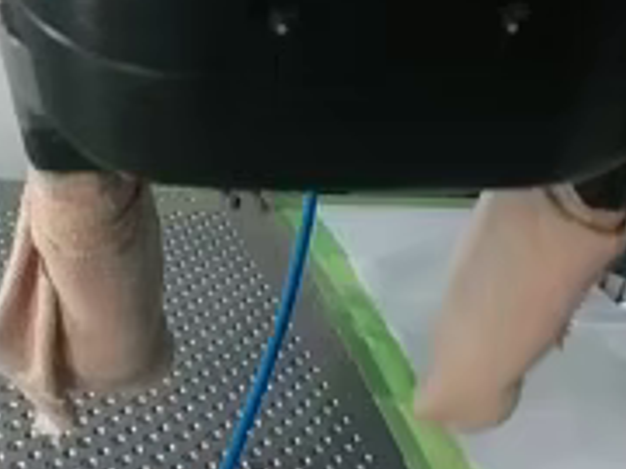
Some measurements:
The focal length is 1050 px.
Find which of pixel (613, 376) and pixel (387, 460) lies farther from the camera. pixel (613, 376)
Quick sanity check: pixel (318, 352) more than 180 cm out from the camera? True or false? False
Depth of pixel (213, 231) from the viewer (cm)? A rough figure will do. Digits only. 91
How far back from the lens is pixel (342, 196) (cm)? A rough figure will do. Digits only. 104
